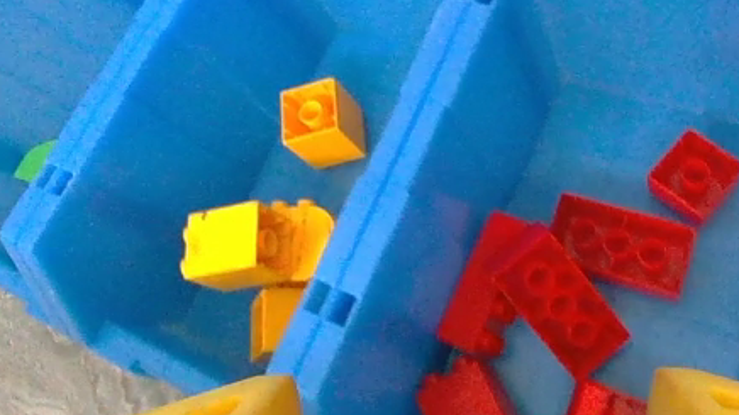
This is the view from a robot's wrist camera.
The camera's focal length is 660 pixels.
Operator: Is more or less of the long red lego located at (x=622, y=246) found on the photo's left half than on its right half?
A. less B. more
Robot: A.
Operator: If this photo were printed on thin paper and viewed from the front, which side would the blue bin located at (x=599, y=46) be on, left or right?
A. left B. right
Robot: B.
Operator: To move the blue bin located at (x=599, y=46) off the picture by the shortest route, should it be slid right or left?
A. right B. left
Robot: A.
